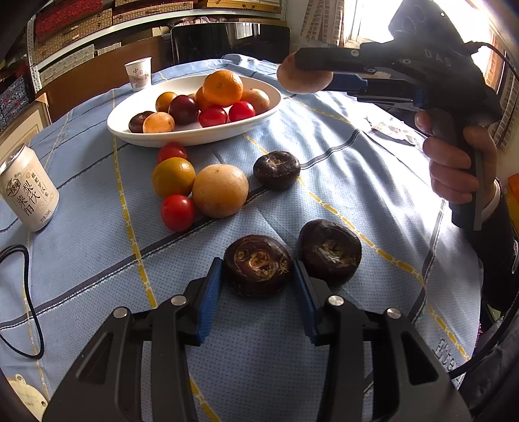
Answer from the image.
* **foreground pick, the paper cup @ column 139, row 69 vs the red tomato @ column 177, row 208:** red tomato
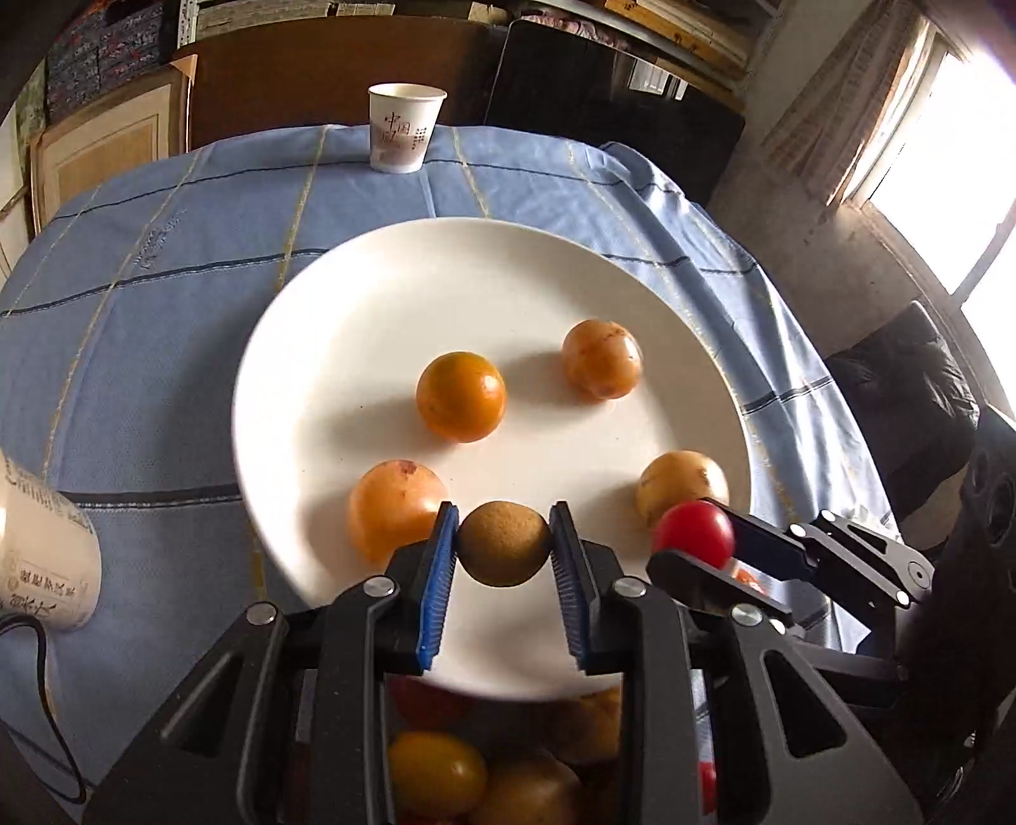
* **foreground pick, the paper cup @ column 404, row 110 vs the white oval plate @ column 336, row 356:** white oval plate
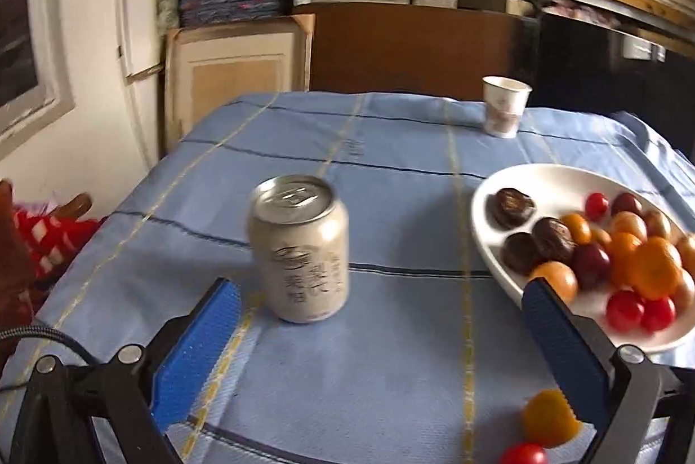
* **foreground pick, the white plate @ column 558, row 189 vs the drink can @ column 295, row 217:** drink can
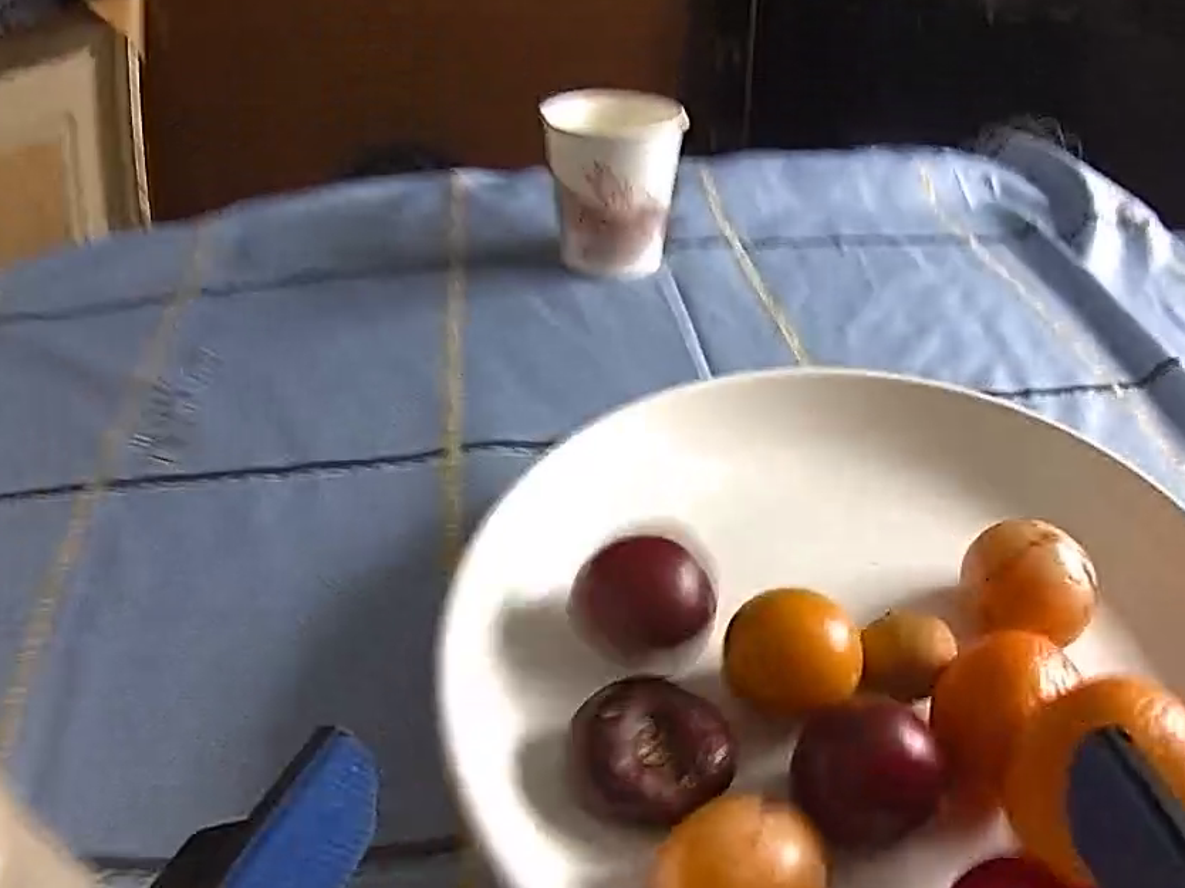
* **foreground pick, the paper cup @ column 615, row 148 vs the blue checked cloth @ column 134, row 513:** blue checked cloth
